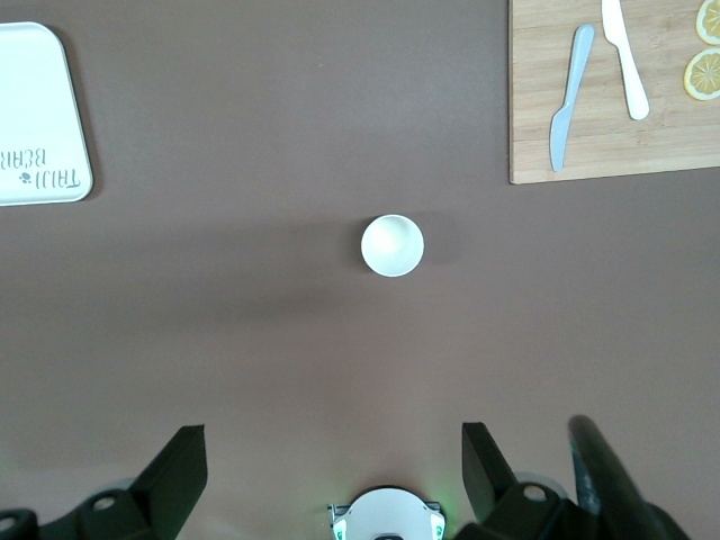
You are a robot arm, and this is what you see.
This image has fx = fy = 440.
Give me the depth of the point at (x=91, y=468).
~28.1 inches
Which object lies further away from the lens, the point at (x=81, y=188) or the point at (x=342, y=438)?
the point at (x=342, y=438)
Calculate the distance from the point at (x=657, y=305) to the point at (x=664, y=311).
~0.6 inches
